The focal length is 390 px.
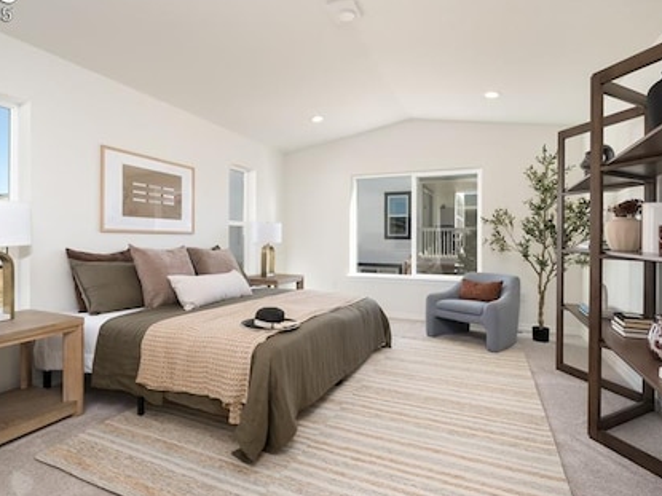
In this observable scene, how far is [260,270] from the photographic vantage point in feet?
17.4

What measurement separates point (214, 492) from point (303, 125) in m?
4.26

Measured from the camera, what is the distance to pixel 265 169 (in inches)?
225

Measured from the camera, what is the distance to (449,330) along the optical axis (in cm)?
450

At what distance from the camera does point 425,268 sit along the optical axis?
563cm

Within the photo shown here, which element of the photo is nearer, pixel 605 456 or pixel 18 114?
pixel 605 456

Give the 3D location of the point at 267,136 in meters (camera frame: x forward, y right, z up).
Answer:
(5.34, -0.87, 1.51)

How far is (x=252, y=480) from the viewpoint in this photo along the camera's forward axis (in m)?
1.79

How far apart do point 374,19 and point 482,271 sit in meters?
3.39

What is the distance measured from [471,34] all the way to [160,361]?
301 cm

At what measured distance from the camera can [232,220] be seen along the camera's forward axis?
514cm

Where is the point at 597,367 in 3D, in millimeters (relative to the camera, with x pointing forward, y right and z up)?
(2169, 1457, -657)

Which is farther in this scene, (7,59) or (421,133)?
(421,133)

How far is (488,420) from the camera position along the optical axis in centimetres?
242

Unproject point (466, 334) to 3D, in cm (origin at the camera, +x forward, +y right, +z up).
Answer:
(459, 157, -101)

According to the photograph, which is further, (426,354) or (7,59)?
(426,354)

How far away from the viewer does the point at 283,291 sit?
3937mm

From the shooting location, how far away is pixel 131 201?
360 cm

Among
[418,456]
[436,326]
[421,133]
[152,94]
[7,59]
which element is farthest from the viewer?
[421,133]

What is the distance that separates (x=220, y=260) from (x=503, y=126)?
378cm

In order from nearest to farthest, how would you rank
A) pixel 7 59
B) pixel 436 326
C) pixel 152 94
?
pixel 7 59
pixel 152 94
pixel 436 326

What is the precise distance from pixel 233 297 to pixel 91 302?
1.07 metres

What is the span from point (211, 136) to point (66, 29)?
2021 mm
